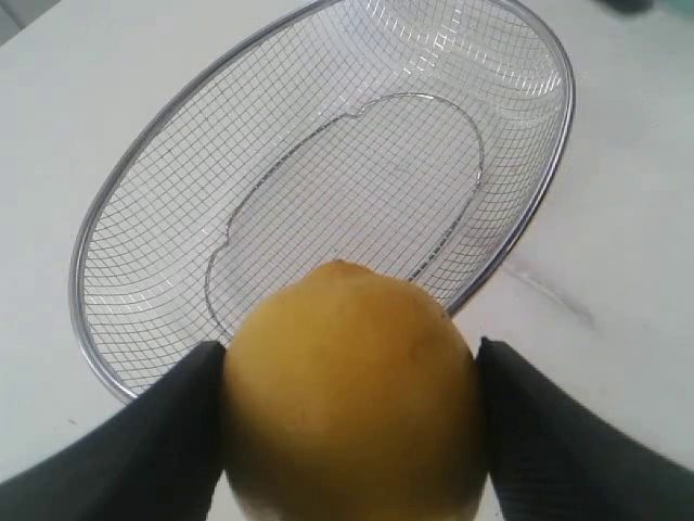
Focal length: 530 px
- Hey, which is nearer the camera, pixel (231, 230) or pixel (271, 369)?
- pixel (271, 369)
- Is distance camera to pixel (535, 226) smaller than 100mm? (Y/N)
- N
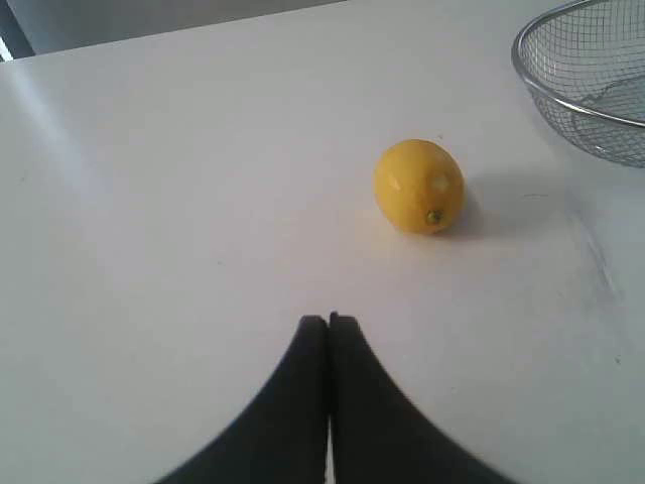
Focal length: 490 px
- Hey, which is nearer the camera, pixel (275, 444) or pixel (163, 399)?
- pixel (275, 444)
- Is distance camera to pixel (254, 37) smaller than 400mm? (Y/N)
- N
